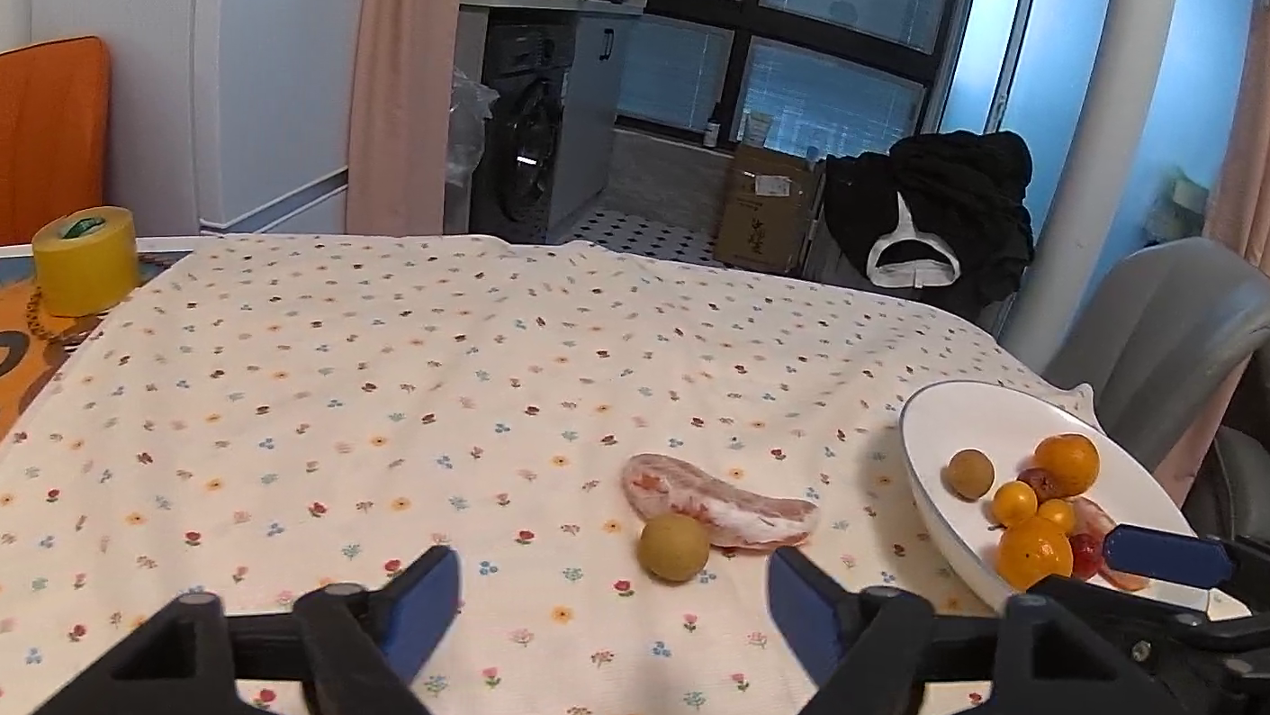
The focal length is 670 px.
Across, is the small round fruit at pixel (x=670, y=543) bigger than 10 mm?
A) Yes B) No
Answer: A)
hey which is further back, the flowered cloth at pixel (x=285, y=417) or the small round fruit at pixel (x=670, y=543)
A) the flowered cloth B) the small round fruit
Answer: A)
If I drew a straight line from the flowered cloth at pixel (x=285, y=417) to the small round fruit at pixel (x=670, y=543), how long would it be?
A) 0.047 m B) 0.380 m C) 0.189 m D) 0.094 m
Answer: C)
